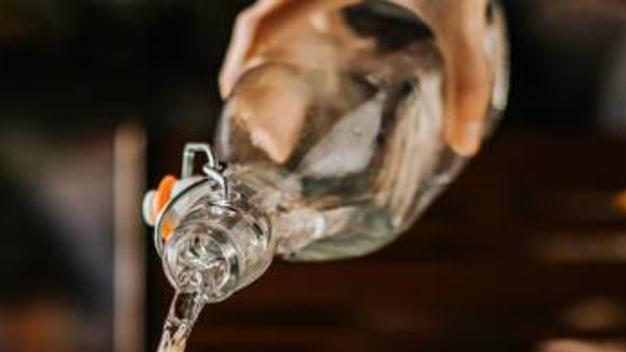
Checking: how far is the glass bottle from my camera right now?
A. 28 cm B. 97 cm C. 52 cm D. 181 cm
=> B
How wide is the glass bottle from the gripper's point of view?
A. 18 cm B. 9 cm C. 27 cm D. 13 cm
=> B
Give the depth of the wooden chair at [522, 293] relative to the camera.
A. 264 cm B. 165 cm C. 103 cm
=> B
